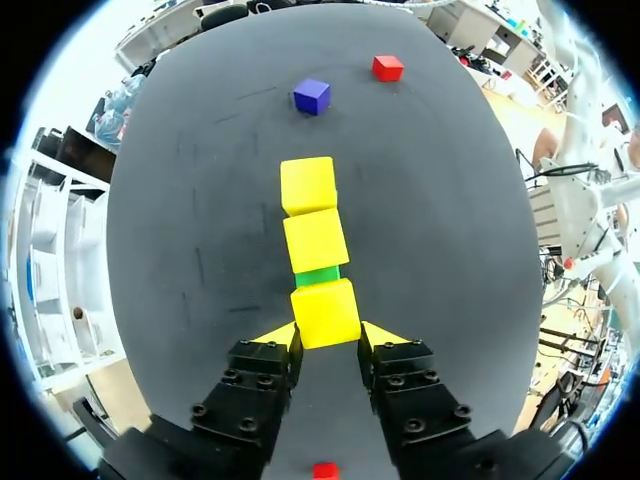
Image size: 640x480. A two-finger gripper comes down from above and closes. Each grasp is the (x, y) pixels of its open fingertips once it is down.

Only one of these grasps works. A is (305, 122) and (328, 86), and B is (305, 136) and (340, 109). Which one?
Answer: A

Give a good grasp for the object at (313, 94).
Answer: [[289, 92], [339, 111]]

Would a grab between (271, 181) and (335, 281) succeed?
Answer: Yes

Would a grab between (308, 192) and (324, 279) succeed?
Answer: No

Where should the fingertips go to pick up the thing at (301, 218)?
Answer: [[275, 229], [352, 218]]

